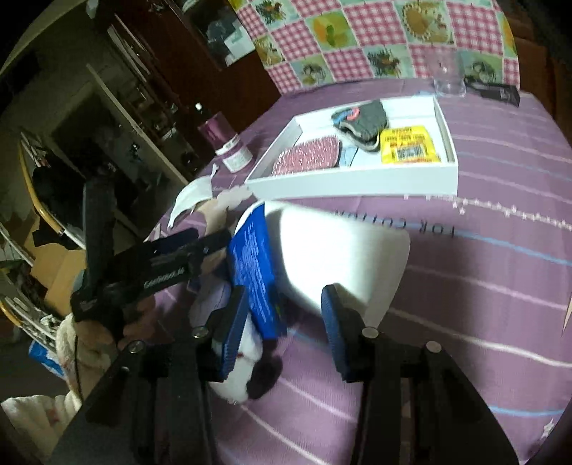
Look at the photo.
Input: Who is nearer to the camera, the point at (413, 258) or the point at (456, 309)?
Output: point at (456, 309)
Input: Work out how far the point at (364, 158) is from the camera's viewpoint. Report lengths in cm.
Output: 27
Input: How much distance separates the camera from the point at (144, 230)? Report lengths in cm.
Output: 243
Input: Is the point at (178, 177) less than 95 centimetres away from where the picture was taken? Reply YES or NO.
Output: NO
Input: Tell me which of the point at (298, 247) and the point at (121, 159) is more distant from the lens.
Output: point at (121, 159)
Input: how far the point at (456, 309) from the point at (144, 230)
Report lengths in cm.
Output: 300
